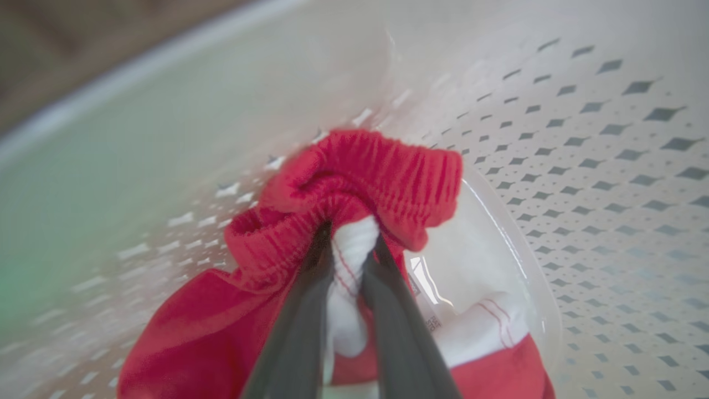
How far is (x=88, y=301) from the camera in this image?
0.382 ft

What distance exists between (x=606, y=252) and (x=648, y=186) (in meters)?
0.039

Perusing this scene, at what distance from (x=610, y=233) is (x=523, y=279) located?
0.059 meters

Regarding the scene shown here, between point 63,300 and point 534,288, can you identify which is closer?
point 63,300

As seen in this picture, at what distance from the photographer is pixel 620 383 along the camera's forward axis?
0.123 metres

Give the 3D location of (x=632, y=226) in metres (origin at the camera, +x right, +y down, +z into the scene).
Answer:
(0.113, 0.014, 0.107)

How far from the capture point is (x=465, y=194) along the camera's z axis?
0.171 meters

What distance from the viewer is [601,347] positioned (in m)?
0.134

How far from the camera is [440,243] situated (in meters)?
0.172

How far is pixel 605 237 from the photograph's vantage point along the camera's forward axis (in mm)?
118

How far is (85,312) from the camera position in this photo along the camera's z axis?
0.389 ft

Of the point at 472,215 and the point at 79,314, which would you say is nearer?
the point at 79,314

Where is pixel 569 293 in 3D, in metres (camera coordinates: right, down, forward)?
(0.115, 0.055, 0.144)

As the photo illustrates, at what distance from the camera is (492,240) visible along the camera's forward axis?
16.7 cm

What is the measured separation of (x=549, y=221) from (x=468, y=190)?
0.046m

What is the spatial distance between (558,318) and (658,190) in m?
0.096

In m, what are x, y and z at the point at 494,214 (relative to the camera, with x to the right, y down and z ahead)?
(0.084, 0.013, 0.165)

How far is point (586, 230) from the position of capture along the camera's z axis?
0.124 m

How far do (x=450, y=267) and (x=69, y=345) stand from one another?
0.204m

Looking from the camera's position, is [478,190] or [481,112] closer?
[481,112]

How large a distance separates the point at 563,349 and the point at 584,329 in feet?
0.067
